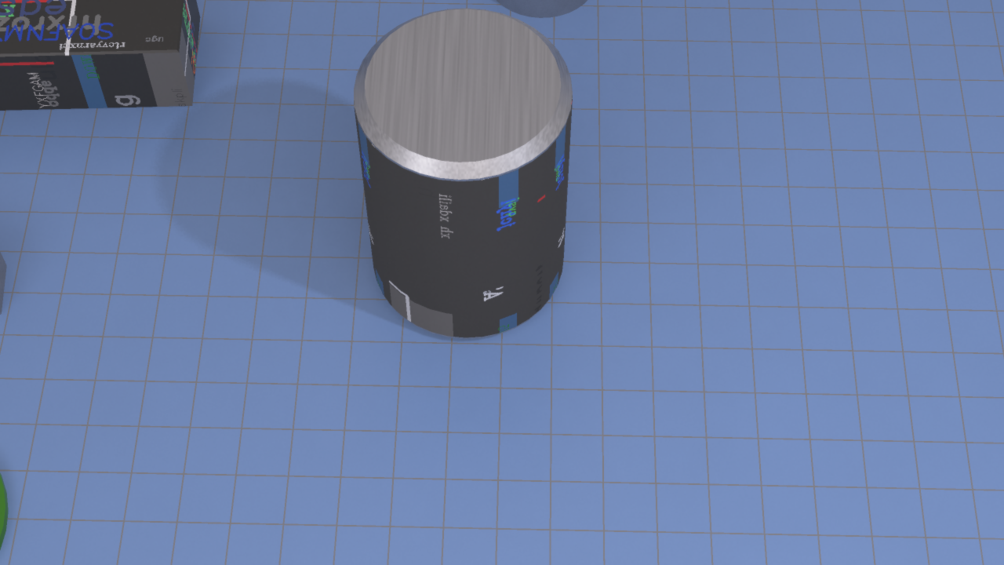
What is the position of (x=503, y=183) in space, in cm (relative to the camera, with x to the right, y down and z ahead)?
(0.1, -3.3, 55.2)

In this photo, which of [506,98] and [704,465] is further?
[704,465]

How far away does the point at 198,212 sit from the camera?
668mm

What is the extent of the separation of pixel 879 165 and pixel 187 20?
289 mm

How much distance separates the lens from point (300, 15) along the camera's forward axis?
28.49 inches

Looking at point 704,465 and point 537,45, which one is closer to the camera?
point 537,45

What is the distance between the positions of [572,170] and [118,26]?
192mm

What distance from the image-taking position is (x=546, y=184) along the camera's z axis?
0.570 m

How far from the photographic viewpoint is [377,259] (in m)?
0.623

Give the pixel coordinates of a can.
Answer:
[465, 169]

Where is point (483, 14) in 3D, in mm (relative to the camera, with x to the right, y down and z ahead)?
(-6, -93, 579)

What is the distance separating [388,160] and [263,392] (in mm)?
120

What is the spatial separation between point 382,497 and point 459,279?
8.3 centimetres

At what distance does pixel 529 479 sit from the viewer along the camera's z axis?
605mm

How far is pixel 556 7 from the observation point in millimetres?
717

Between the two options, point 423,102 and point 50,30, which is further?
point 50,30

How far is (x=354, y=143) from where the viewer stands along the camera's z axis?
0.686 m

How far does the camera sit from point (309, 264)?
0.655 meters
